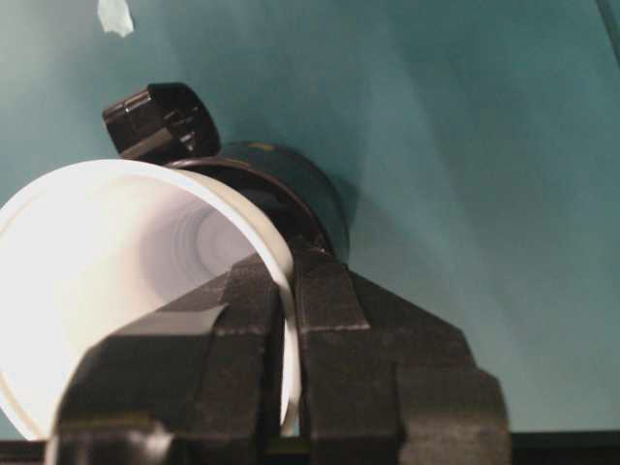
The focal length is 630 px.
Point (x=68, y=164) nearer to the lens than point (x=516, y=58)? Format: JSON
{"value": false}

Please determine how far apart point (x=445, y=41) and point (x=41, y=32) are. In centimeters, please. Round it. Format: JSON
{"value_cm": 16}

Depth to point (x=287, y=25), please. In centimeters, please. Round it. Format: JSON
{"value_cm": 23}

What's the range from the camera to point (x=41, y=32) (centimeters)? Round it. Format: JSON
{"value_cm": 25}

